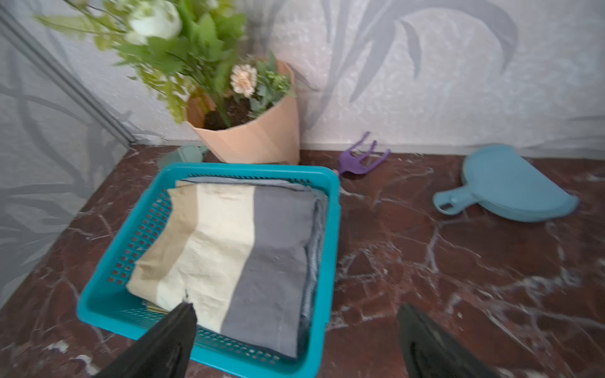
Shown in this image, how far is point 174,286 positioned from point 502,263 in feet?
1.585

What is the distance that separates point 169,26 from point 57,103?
1.849ft

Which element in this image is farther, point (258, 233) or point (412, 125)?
point (412, 125)

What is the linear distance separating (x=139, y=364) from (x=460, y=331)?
1.208ft

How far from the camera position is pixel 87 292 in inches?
12.29

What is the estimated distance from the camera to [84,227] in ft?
1.788

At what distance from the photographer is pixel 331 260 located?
268 millimetres

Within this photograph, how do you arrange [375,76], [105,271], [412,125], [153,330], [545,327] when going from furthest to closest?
1. [412,125]
2. [375,76]
3. [105,271]
4. [545,327]
5. [153,330]

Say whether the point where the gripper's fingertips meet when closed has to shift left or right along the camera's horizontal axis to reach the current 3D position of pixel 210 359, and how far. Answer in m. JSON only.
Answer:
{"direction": "left", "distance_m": 0.100}

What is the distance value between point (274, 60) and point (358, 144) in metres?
0.244

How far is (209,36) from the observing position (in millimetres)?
278

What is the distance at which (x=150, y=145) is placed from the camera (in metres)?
0.686

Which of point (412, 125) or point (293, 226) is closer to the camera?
point (293, 226)

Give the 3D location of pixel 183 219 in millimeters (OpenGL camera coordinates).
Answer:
(-207, -50, -388)

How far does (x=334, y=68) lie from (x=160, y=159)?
0.534 meters

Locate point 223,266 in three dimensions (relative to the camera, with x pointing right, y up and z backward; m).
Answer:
(-0.114, -0.111, -0.331)

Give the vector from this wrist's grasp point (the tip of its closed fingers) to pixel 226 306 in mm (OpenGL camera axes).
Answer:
(-97, -98, -195)

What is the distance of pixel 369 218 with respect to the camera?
1.290 feet

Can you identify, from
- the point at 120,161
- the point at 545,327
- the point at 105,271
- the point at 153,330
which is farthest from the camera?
the point at 120,161

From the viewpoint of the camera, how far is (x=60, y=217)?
0.588 metres

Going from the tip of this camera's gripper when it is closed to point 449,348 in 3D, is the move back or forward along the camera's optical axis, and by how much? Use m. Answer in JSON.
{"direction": "back", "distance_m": 0.029}

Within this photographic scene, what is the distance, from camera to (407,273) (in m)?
0.332

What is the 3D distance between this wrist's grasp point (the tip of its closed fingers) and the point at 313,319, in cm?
17.1

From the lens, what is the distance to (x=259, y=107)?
37.5cm

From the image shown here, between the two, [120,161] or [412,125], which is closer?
[412,125]

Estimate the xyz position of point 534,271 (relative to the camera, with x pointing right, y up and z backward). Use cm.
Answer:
(33.7, -10.8, -29.9)

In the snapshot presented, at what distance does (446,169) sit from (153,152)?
0.774 meters
